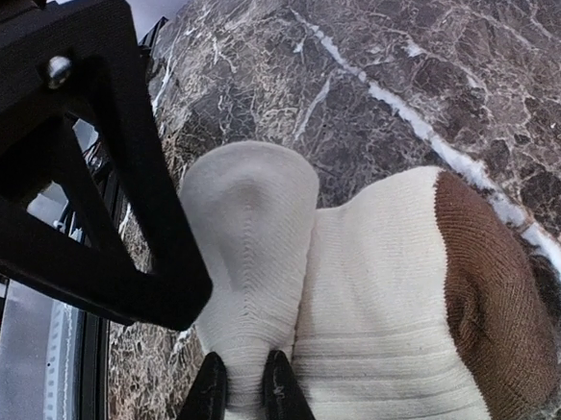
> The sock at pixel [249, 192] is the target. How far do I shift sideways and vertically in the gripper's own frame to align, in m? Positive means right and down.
(0.001, -0.049)
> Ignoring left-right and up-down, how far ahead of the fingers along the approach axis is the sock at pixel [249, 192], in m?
0.023
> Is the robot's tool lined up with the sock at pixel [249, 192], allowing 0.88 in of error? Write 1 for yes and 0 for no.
0
